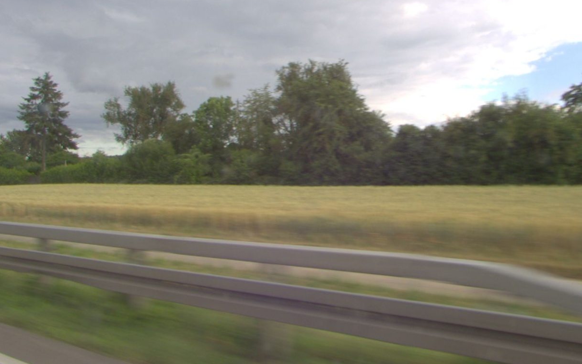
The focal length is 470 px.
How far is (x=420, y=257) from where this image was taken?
476 inches

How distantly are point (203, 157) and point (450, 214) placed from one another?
42.0 meters

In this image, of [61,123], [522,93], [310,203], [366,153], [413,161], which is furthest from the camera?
[61,123]

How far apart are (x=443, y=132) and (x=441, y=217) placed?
25023mm

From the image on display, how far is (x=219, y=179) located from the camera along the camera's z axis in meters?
49.9

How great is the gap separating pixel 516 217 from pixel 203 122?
50.0 metres

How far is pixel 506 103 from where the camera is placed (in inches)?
1304

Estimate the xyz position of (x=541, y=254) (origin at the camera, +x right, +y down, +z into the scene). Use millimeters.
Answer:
(6125, 1713, 11013)

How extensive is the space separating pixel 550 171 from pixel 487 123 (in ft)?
19.0

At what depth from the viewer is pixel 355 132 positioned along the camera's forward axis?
43402 mm

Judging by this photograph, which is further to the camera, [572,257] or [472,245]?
[472,245]

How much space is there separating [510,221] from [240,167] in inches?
1422

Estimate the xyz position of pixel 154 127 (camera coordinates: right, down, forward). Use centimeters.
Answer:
(-2116, -825, 7623)

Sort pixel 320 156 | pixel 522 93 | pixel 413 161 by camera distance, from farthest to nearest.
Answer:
pixel 320 156 > pixel 413 161 > pixel 522 93

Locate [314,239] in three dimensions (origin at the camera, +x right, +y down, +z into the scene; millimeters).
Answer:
(766, 1737, 14876)

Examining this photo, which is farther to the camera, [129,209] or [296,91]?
[296,91]

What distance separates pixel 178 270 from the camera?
12.3 meters

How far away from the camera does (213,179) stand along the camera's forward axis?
51079 mm

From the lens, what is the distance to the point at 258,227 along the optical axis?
678 inches

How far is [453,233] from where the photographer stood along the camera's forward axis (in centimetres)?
1272

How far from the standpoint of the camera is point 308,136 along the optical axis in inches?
1759

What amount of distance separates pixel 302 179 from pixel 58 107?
4464 centimetres

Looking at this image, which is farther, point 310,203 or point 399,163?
point 399,163
